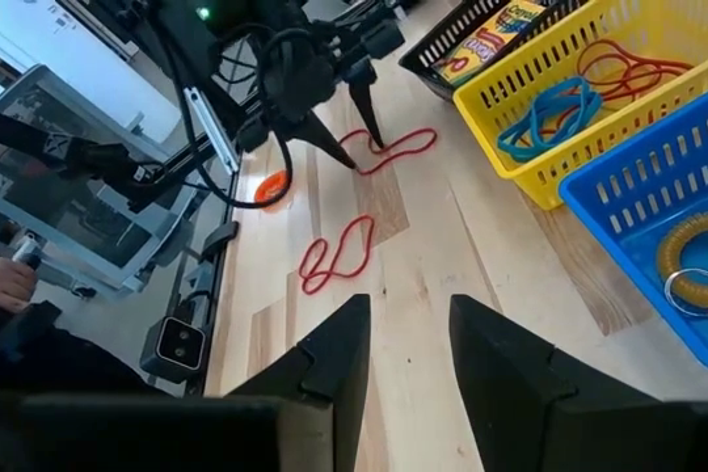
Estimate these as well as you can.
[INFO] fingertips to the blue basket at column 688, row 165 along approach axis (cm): 12
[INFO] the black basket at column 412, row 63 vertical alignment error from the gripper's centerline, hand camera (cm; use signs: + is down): -7
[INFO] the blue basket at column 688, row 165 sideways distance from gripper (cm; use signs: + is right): 15
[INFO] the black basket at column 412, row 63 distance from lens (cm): 41
